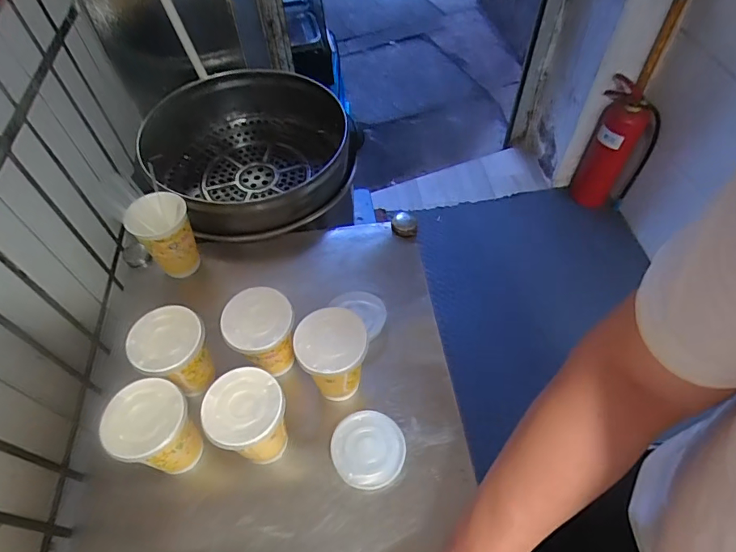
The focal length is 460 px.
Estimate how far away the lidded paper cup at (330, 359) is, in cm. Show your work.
Opposite edges: (331, 306), (331, 400)
True size ~ 10.8 cm
Size in the image = 400 - 306 = 94 px
Depth = focal length * true size / size in the image = 460 * 10.8 / 94 = 52.9 cm
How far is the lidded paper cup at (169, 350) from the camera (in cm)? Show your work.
Opposite edges: (185, 306), (186, 395)
True size ~ 10.1 cm
Size in the image = sqrt((186 - 185)**2 + (395 - 306)**2) = 89 px
Depth = focal length * true size / size in the image = 460 * 10.1 / 89 = 52.2 cm
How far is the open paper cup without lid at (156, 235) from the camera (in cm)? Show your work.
Opposite edges: (137, 198), (198, 268)
True size ~ 12.8 cm
Size in the image = sqrt((198 - 137)**2 + (268 - 198)**2) = 93 px
Depth = focal length * true size / size in the image = 460 * 12.8 / 93 = 63.3 cm
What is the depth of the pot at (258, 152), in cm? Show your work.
Opposite edges: (136, 149), (352, 149)
True size ~ 36.9 cm
Size in the image = 352 - 136 = 216 px
Depth = focal length * true size / size in the image = 460 * 36.9 / 216 = 78.6 cm
